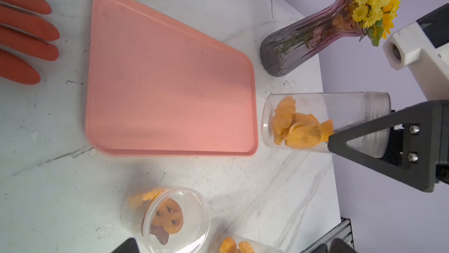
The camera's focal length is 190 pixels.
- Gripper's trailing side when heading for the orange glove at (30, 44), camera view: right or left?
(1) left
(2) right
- 2
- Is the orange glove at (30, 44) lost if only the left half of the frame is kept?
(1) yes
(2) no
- 2
